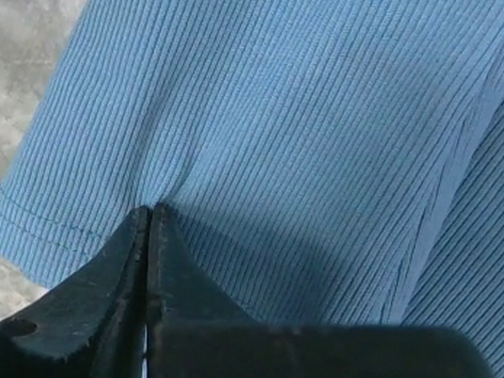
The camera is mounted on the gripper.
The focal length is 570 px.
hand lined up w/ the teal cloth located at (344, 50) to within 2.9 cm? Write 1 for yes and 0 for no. 0
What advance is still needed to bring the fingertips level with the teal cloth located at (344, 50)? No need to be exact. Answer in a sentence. Ignoring sideways offset, the teal cloth located at (344, 50) is ahead of the fingertips along the gripper's pointing direction by 0.01 m.
